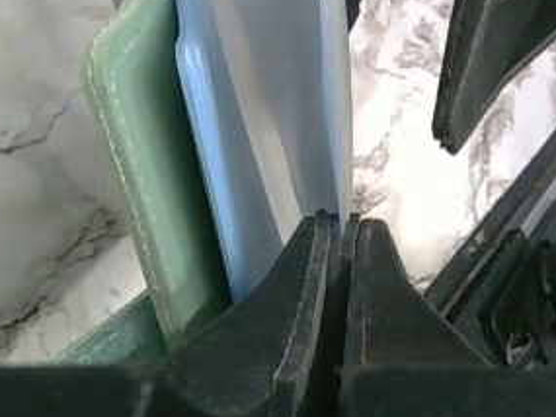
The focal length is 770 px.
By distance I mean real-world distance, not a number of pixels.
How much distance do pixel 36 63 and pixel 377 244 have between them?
17.5cm

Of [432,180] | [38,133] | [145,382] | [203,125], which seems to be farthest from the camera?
[432,180]

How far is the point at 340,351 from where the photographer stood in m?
0.089

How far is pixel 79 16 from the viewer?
0.279 metres

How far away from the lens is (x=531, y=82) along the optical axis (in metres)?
0.614

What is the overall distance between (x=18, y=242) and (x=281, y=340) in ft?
0.567

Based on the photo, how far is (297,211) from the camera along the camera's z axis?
0.464 ft

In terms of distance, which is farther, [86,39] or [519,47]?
[86,39]

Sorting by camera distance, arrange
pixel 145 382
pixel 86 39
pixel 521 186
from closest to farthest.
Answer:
1. pixel 145 382
2. pixel 86 39
3. pixel 521 186

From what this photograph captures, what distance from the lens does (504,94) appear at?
561 mm

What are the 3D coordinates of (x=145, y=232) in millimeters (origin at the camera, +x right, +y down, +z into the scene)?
(-22, 4, 132)

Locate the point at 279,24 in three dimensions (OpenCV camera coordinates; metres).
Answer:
(0.000, -0.032, 0.131)

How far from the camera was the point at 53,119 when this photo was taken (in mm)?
262

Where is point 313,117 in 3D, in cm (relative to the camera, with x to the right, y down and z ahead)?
(0.6, -1.6, 13.4)

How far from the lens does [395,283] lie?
0.106 m

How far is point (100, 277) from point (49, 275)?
1.8 cm

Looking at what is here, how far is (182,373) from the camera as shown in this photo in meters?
0.079

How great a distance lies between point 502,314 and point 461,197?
75mm

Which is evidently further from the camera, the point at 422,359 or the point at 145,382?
the point at 422,359

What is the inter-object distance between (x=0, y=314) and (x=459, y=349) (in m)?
0.180

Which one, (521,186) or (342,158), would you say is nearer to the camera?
(342,158)

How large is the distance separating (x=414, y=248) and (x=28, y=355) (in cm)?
22.8

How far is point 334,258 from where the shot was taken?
12.0cm
